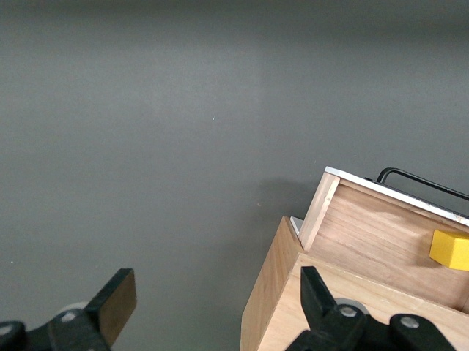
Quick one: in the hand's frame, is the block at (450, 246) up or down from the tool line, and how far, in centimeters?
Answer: down 6.9
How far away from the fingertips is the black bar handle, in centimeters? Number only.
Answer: 36.5
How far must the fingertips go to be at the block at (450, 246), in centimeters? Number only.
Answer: 44.4
